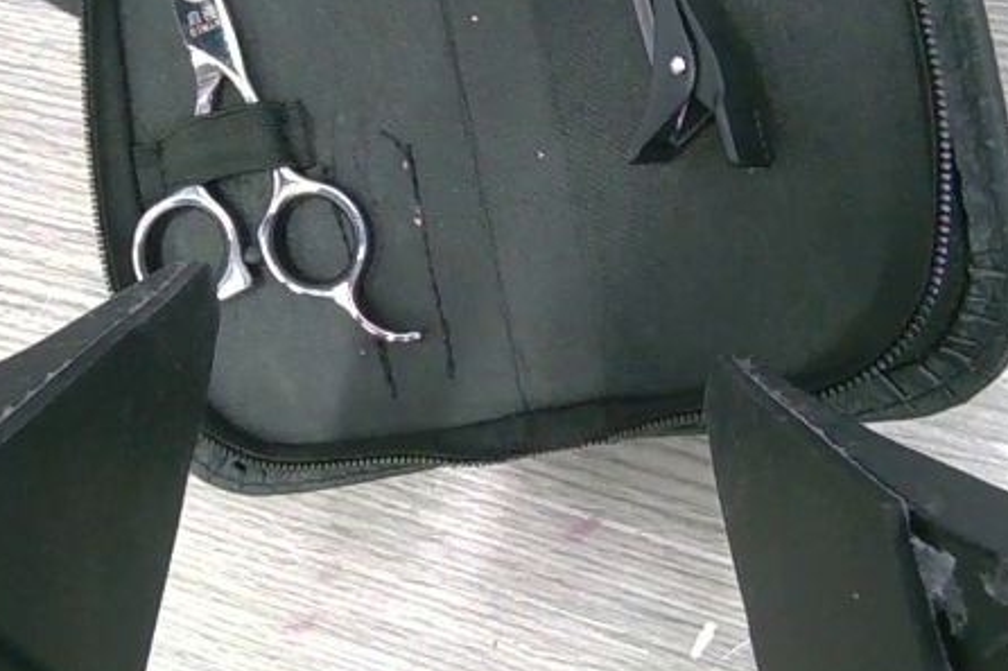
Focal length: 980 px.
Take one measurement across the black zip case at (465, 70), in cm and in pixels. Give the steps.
True size: about 18.3 cm
Opposite edges: (86, 116), (981, 9)
Apparent size = sqrt((981 - 86)^2 + (116 - 9)^2) = 901 px
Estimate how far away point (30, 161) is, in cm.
25.0
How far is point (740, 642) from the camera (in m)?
0.213
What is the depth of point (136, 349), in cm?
12.8
